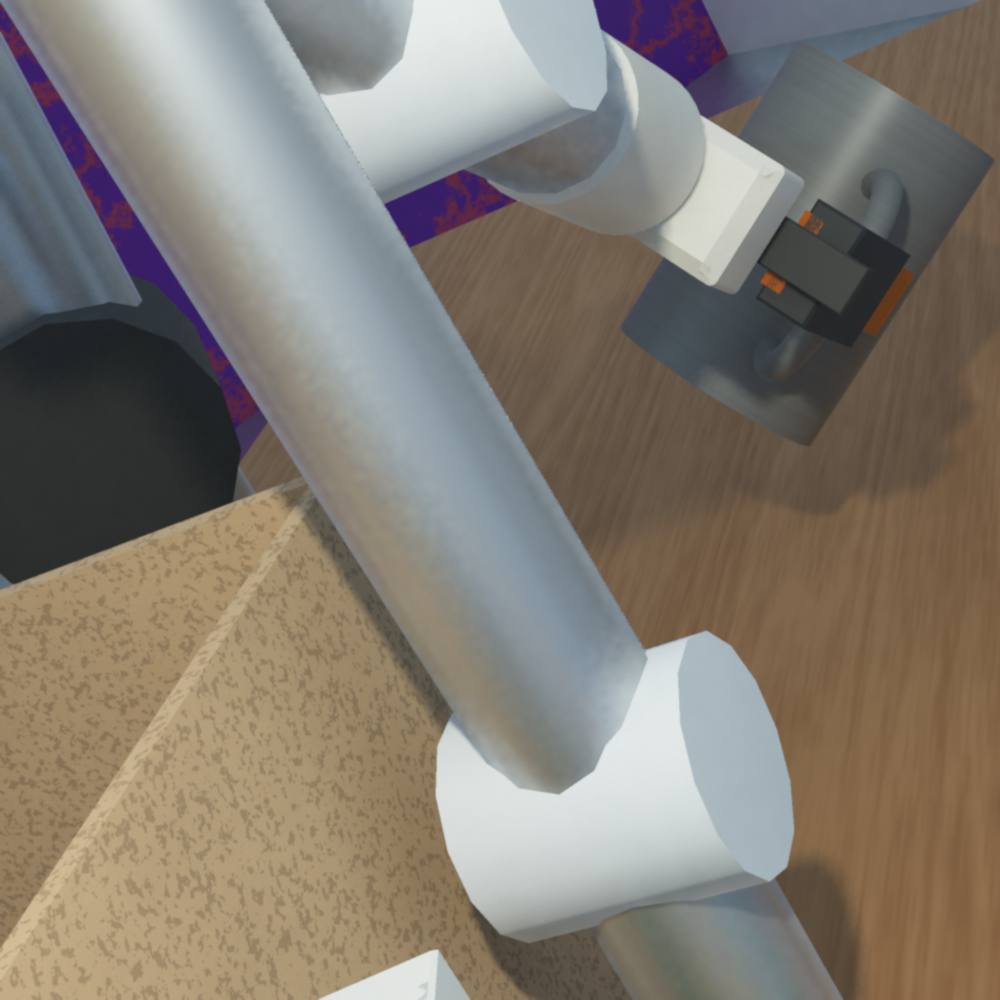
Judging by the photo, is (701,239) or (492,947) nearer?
(492,947)

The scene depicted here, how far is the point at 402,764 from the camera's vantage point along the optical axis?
1.642ft

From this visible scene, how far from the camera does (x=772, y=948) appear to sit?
18.81 inches

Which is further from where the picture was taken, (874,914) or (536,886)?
(874,914)

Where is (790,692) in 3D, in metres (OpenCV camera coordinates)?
(0.104, 0.069, 0.778)

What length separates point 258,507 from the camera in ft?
1.715

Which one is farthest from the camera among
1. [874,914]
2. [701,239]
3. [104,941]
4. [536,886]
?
[874,914]

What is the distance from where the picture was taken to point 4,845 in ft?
1.981

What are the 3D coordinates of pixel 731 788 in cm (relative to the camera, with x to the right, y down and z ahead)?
(4.9, 6.0, 45.6)

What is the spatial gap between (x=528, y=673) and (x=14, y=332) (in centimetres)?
39.2

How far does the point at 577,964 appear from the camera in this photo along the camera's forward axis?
54.3 cm

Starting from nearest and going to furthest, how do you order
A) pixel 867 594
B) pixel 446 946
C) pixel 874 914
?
pixel 446 946 → pixel 874 914 → pixel 867 594

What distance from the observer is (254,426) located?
404.3 cm

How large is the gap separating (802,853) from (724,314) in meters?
0.178

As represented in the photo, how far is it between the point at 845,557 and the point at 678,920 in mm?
398

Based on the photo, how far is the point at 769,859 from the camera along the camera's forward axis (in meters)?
0.462

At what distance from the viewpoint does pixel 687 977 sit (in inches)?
18.61

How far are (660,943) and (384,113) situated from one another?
0.609 feet

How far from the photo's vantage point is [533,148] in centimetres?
48.8

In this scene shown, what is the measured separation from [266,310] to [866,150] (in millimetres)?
348

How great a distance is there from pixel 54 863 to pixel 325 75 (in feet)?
0.866

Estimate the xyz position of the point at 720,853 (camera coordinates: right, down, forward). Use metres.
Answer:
(0.045, 0.072, 0.446)
